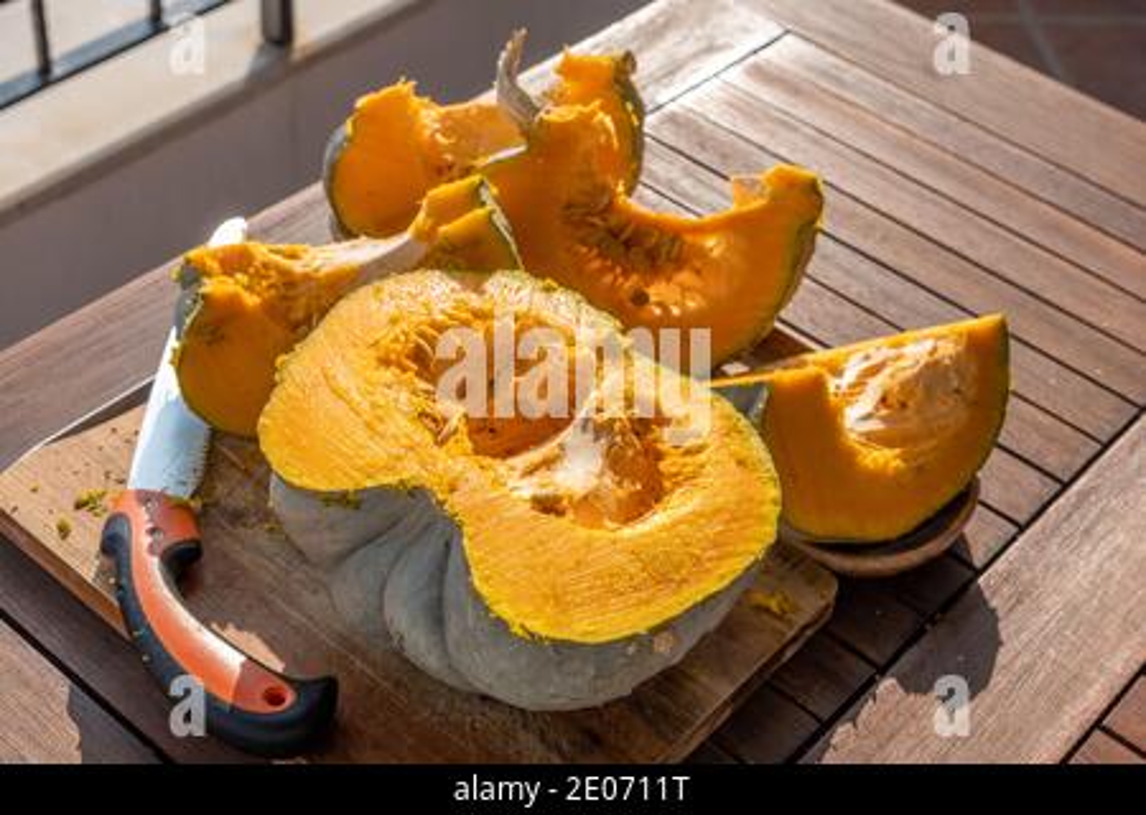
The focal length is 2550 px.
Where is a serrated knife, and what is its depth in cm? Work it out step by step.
Location: (166, 556)
Edge pixels: (212, 235), (248, 750)
Size in pixels = sqrt((248 - 212)^2 + (750 - 235)^2) = 516 px
Physical size ≈ 29.0 cm
Depth = focal length * physical size / size in pixels = 2550 * 29.0 / 516 = 143.3 cm
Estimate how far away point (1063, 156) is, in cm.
191.8
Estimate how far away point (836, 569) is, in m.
1.53
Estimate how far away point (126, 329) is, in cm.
164.8
